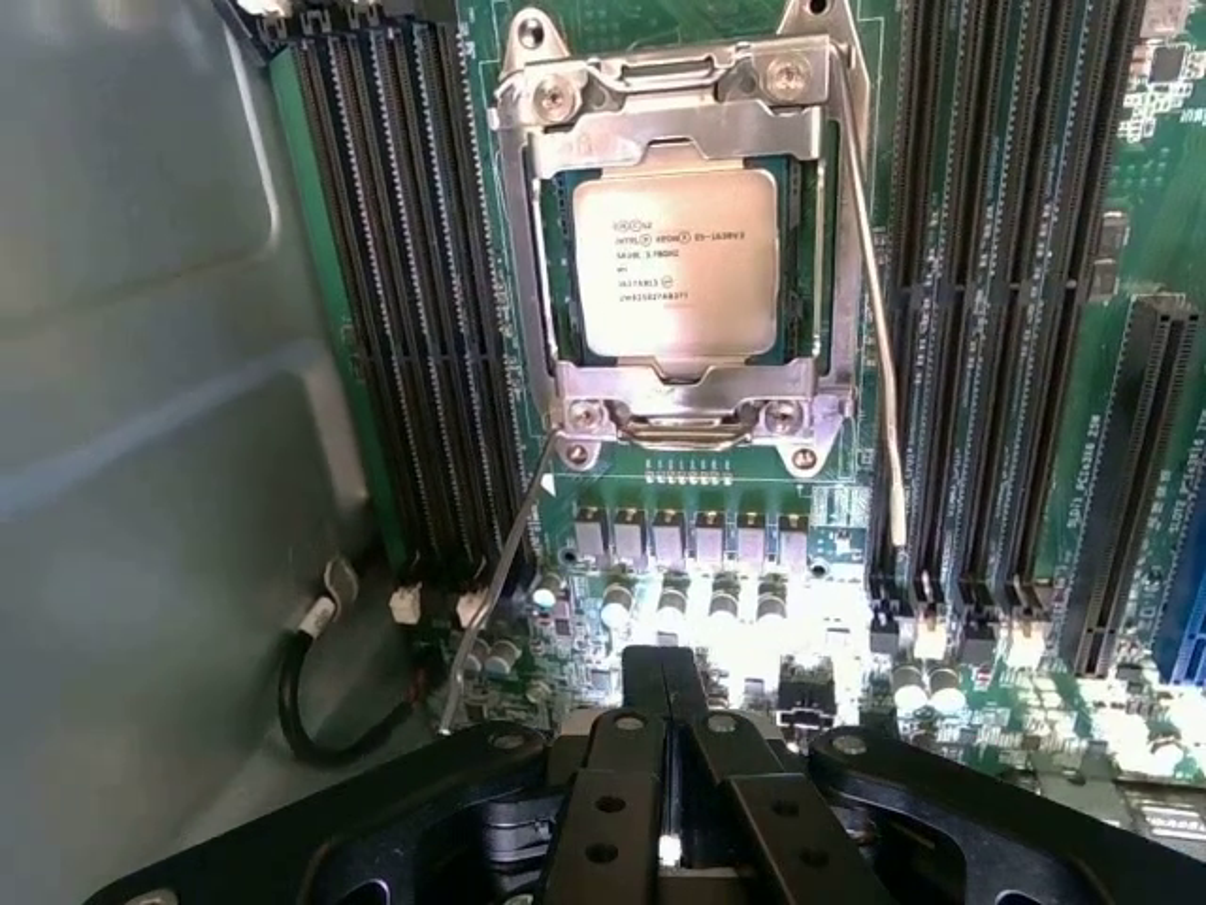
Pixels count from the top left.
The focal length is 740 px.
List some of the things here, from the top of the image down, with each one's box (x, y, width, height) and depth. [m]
1. metal CPU socket bracket: [490, 0, 414, 543]; 0.139 m
2. black memory slot: [1010, 0, 134, 581]; 0.129 m
3. black memory slot: [959, 0, 92, 583]; 0.154 m
4. black memory slot: [914, 0, 79, 586]; 0.154 m
5. black memory slot: [869, 0, 75, 596]; 0.136 m
6. black expansion slot: [281, 17, 241, 569]; 0.164 m
7. black memory slot: [326, 38, 138, 524]; 0.159 m
8. black memory slot: [294, 43, 136, 481]; 0.194 m
9. black expansion slot: [1059, 294, 139, 383]; 0.146 m
10. silver cylindrical capacitor: [531, 571, 34, 38]; 0.206 m
11. silver cylindrical capacitor: [599, 583, 34, 49]; 0.202 m
12. silver cylindrical capacitor: [656, 586, 32, 46]; 0.199 m
13. silver cylindrical capacitor: [709, 590, 30, 32]; 0.195 m
14. silver cylindrical capacitor: [756, 592, 30, 32]; 0.193 m
15. black cable: [277, 630, 136, 137]; 0.184 m
16. silver cylindrical capacitor: [464, 637, 26, 38]; 0.226 m
17. silver cylindrical capacitor: [484, 639, 38, 38]; 0.222 m
18. silver cylindrical capacitor: [891, 666, 38, 50]; 0.194 m
19. silver cylindrical capacitor: [929, 667, 38, 48]; 0.193 m

